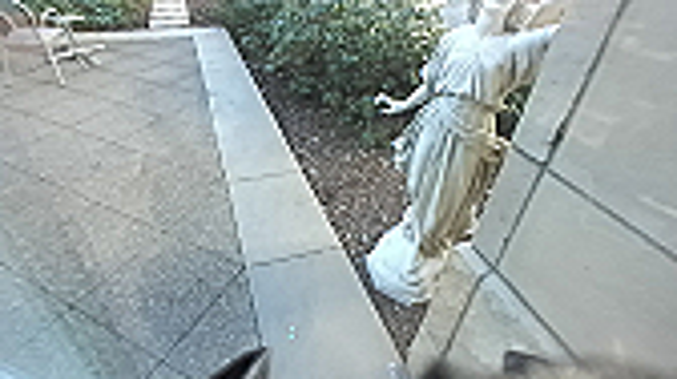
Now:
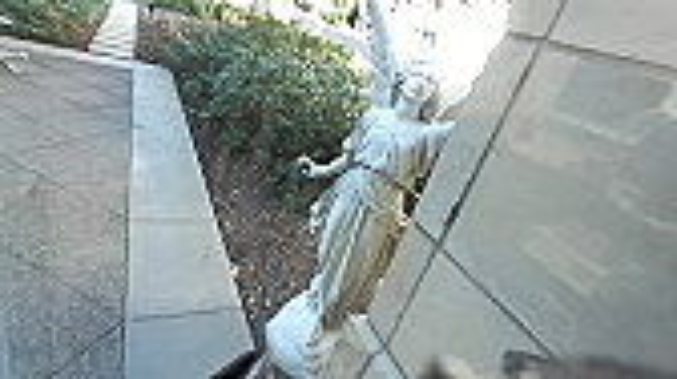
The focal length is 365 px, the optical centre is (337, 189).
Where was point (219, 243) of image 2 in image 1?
[308, 190]
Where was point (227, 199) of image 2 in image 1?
[305, 147]
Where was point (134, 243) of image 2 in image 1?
[236, 201]
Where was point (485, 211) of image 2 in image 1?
[599, 125]
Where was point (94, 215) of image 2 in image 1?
[197, 182]
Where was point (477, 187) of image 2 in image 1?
[587, 101]
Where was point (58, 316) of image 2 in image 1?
[193, 270]
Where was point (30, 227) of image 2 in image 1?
[151, 201]
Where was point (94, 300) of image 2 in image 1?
[217, 254]
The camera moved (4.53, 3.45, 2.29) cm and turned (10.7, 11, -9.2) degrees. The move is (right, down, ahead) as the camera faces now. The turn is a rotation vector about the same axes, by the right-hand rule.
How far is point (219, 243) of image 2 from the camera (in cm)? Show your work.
Match in image 1: (308, 190)
Lens distortion: small
Without the rotation = (308, 190) rotated by (-10.7, -11, 9.2) degrees = (229, 249)
Shift in x = 229 - 219 = 10 px
Pixels from centre = 229 - 337 = -108 px
Depth = (focal length * move right - pixels from centre * move ahead) / shift = (365 * 4.53 - (-108) * 2.29) / 10 = (1653.45 - (-247.32)) / 10 = 1900.77 / 10 = 190.1 cm
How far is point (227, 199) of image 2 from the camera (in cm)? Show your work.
Match in image 1: (305, 147)
Lens distortion: small
Without the rotation = (305, 147) rotated by (-10.7, -11, 9.2) degrees = (235, 205)
Shift in x = 235 - 227 = 8 px, too small to triangulate
Depth: about 223.3 cm
